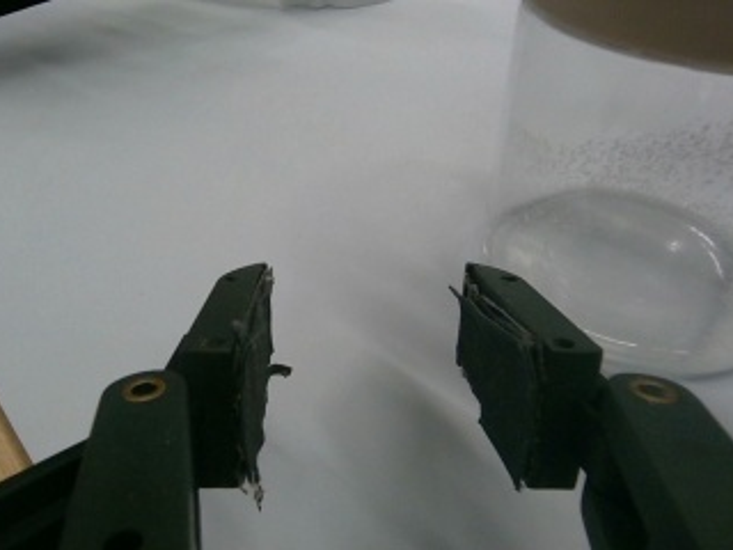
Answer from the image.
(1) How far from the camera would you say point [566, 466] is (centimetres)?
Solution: 7.4
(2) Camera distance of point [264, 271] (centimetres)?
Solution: 9.7
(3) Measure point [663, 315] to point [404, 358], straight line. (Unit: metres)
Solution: 0.074
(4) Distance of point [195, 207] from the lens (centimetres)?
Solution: 19.0
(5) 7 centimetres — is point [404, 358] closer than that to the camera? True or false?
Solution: False.
